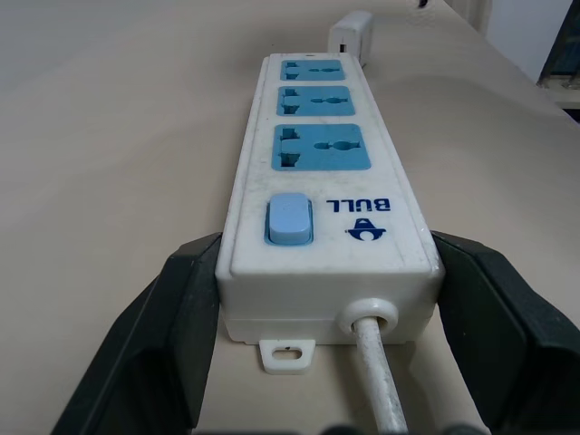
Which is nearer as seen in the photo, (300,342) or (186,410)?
(186,410)

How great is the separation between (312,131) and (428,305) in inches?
2.90

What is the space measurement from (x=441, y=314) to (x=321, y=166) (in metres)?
0.056

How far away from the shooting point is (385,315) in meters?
0.089

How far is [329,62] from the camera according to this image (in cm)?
19.2

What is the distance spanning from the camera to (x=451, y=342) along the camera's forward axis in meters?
0.083

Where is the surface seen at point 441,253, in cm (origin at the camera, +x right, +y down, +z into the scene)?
(3.7, 0.8, 8.8)

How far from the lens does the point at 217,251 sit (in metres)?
0.090

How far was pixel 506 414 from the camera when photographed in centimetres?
6.5

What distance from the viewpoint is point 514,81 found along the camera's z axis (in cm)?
26.6

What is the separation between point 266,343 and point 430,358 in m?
0.047

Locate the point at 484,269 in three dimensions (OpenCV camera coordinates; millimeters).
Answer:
(39, 10, 71)

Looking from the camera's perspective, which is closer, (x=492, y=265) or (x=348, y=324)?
(x=492, y=265)

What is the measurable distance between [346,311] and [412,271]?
20mm

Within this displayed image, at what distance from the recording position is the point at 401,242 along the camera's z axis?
89mm

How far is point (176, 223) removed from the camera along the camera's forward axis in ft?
0.493

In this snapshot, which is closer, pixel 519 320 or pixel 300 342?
pixel 519 320

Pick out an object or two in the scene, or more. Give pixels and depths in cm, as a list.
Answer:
- white charger (352, 32): 23.2 cm
